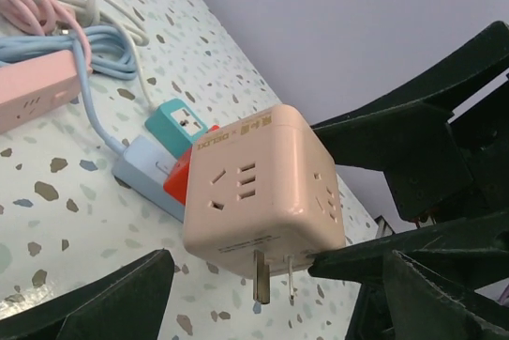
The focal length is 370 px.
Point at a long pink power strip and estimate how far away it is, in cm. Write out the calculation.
Position in the image: (35, 85)
Opposite edges: (22, 61), (37, 116)
Size in the image = √((37 − 22)² + (116 − 61)²) = 57 px
True size ≈ 4.5 cm
Depth = focal length × true size ÷ size in the image = 370 × 4.5 ÷ 57 = 29.2 cm
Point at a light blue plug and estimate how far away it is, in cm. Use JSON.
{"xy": [143, 167], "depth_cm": 34.0}
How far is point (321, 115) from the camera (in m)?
0.798
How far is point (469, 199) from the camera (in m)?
0.197
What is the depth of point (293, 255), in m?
0.158
